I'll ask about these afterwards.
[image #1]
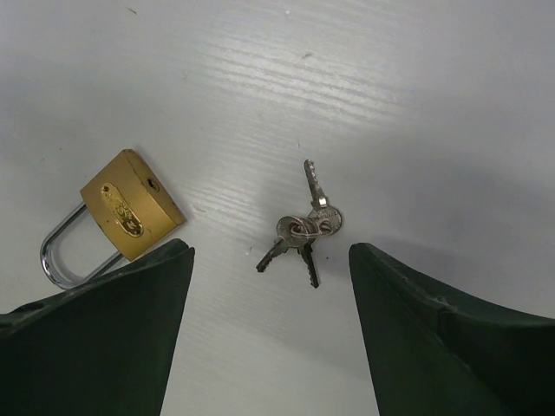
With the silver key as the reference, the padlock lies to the left in the picture.
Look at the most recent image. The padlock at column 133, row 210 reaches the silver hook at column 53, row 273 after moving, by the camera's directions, 7.6cm left, 4.7cm down and 4.0cm forward.
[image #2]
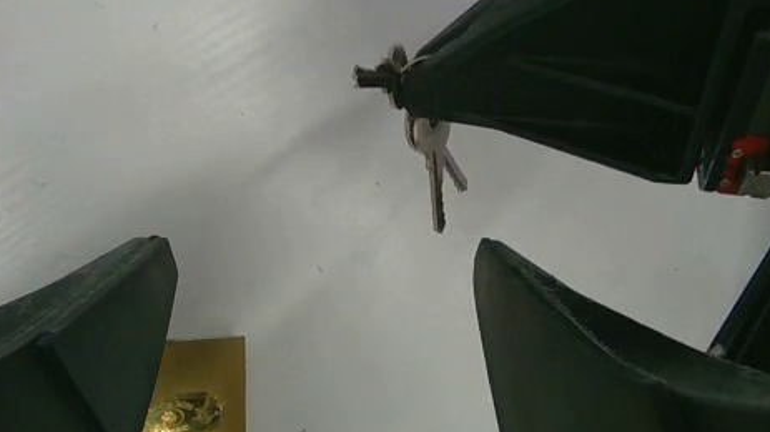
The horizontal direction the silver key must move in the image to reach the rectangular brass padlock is left.
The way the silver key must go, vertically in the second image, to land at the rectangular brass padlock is down.
